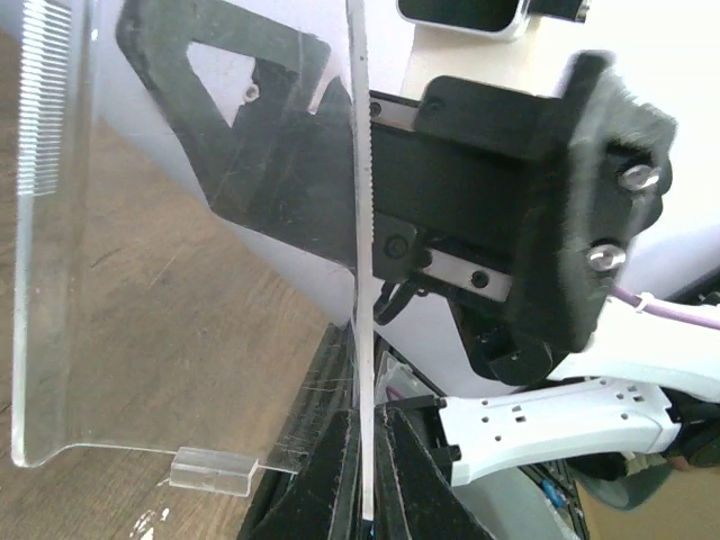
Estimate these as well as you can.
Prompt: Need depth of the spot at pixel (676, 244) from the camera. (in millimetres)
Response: 593 mm.

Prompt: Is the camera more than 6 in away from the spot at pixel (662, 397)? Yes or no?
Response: Yes.

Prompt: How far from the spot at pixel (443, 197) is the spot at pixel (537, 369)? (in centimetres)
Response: 14.8 cm.

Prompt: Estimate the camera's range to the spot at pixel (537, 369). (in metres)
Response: 0.247 m.

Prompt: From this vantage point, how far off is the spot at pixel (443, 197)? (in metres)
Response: 0.143 m.

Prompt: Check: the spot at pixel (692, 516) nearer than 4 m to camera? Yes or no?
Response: Yes.

